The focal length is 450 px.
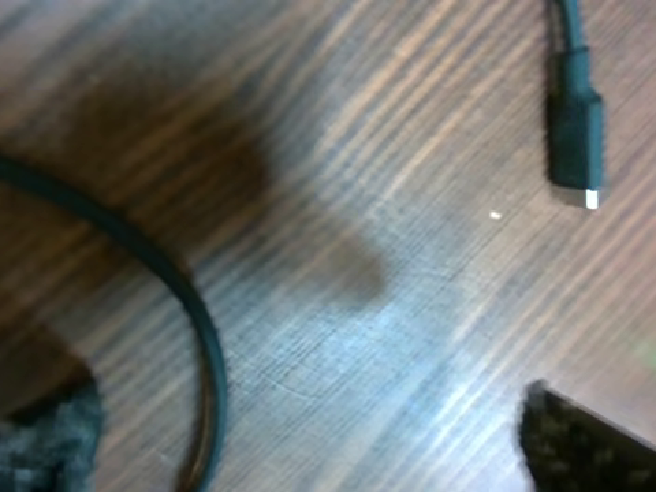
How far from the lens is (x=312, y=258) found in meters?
0.103

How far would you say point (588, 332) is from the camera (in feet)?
0.513

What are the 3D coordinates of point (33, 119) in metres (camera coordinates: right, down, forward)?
(-0.050, -0.021, 0.073)

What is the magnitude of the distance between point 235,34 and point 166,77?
0.049 ft

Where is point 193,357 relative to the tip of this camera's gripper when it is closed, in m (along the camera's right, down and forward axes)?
(-0.027, -0.009, 0.005)

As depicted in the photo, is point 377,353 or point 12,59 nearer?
point 12,59

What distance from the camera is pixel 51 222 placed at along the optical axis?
7.9 centimetres

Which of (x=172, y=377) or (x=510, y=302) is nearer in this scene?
(x=172, y=377)

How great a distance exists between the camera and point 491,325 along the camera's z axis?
0.444 ft

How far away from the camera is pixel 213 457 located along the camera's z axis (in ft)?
0.367

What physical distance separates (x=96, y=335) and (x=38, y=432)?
22 mm

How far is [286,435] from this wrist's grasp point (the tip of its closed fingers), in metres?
0.031

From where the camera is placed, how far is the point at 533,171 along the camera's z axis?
0.120 m

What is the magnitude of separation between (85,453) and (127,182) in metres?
0.055

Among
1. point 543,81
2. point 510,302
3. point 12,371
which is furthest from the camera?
point 510,302

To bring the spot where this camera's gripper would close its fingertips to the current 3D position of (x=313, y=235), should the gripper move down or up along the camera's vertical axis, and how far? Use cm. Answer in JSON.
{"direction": "up", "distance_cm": 3.6}

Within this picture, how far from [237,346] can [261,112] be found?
2.09 inches

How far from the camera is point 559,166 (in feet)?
0.387

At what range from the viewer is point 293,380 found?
0.114 metres

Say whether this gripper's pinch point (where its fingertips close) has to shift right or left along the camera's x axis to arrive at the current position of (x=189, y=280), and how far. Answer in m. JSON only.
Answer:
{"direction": "left", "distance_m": 0.026}

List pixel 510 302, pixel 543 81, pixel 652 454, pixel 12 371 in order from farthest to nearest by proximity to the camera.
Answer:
pixel 510 302 > pixel 543 81 > pixel 12 371 > pixel 652 454

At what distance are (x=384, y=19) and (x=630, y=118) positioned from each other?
0.273ft

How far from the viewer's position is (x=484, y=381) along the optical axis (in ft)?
0.472

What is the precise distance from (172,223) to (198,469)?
6.6 centimetres

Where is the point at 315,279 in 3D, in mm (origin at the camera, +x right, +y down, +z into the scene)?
(-3, 8, 105)

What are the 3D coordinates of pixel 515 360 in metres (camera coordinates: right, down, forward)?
(0.061, 0.037, 0.146)

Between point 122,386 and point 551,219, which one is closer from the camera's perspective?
point 122,386
